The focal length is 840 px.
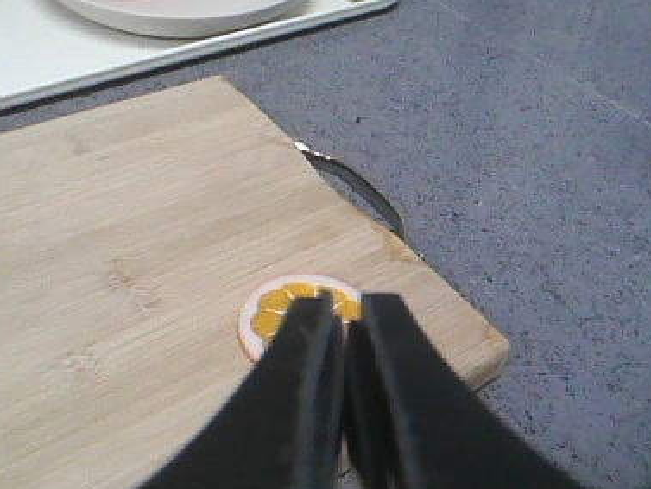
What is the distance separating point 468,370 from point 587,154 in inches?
7.92

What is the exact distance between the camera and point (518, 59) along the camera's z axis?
56.3 cm

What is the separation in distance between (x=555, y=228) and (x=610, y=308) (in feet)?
0.18

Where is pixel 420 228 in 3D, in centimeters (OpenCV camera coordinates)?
(4.8, -0.8, 42.6)

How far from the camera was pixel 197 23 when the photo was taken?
51.9cm

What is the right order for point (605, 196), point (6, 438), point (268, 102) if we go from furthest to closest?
point (268, 102)
point (605, 196)
point (6, 438)

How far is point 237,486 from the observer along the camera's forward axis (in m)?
0.07

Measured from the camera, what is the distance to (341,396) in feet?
0.38

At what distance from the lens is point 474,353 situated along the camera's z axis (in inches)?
13.67

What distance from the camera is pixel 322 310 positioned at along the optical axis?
119mm

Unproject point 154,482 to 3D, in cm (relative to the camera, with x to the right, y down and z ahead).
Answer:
(-1.4, 2.0, 7.5)

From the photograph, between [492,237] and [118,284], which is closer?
[118,284]

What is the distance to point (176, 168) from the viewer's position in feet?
1.38

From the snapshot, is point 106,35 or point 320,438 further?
point 106,35

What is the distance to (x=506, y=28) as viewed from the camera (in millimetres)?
596

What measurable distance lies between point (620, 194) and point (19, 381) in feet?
1.04

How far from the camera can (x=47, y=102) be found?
1.572 feet

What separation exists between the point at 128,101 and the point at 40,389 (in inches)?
7.55

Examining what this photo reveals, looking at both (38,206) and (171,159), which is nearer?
(38,206)

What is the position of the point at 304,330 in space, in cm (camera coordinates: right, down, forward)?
(-0.3, 1.1, 11.2)

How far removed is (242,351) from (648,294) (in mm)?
197

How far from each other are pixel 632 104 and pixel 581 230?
0.14 meters

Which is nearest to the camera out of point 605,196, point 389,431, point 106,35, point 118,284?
point 389,431
